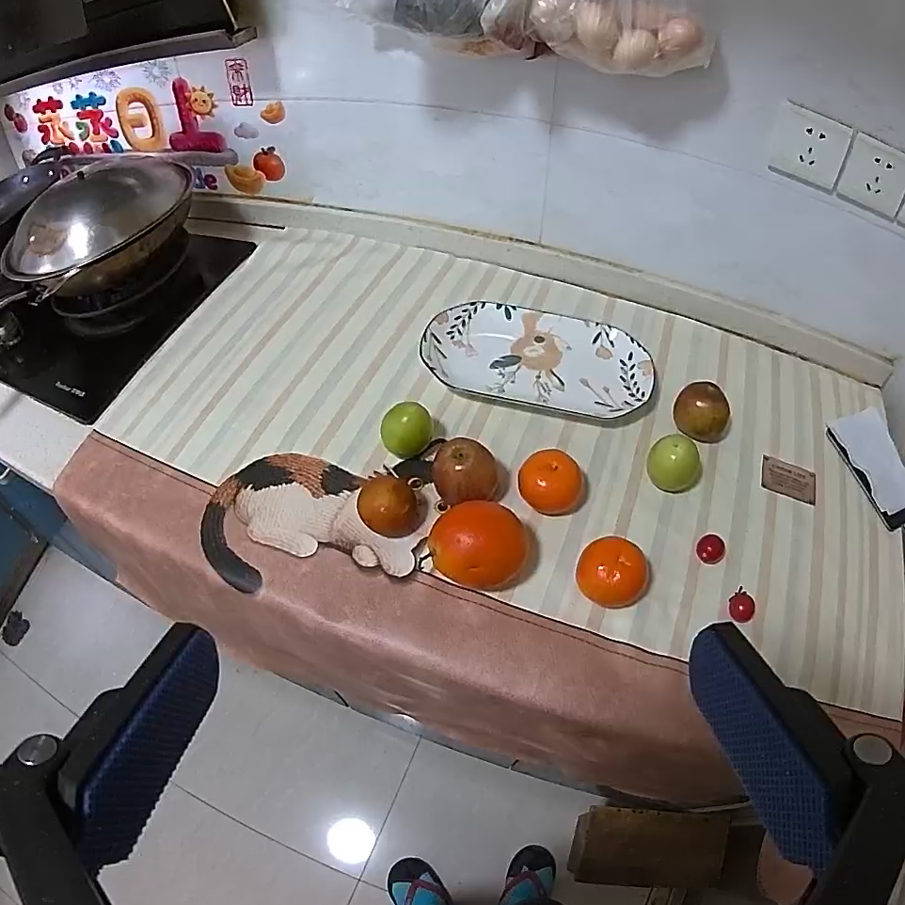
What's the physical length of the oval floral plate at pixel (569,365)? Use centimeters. 28.2
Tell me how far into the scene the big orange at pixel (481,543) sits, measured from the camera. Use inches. 19.0
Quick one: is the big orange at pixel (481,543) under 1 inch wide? No
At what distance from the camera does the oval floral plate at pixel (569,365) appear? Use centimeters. 68.3
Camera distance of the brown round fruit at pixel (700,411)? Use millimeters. 594
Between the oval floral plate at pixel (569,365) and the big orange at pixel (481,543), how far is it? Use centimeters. 29.6
